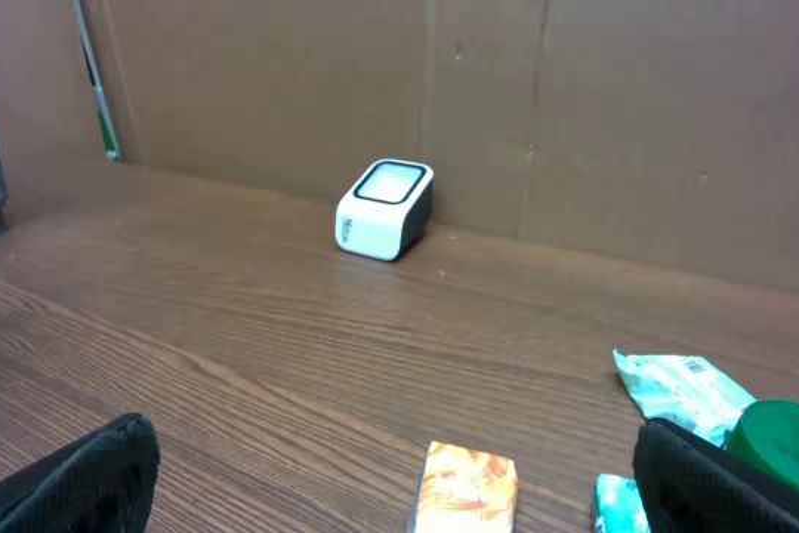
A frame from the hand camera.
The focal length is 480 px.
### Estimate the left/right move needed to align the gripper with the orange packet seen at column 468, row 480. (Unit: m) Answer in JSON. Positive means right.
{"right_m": 0.033}

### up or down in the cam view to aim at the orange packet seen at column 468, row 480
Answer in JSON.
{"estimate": "down"}

